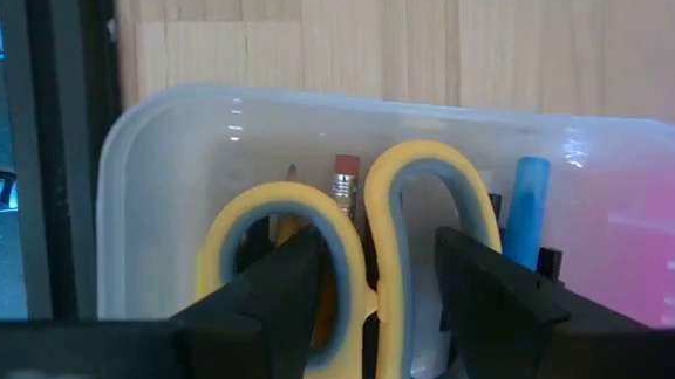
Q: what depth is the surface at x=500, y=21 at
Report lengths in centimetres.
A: 10.9 cm
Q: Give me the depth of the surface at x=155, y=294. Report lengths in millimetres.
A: 111 mm
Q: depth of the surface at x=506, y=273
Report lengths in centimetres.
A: 7.5 cm
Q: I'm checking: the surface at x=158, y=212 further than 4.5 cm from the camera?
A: Yes
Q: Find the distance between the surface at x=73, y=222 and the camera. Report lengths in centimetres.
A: 9.9 cm
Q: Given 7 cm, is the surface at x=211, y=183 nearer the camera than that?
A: No
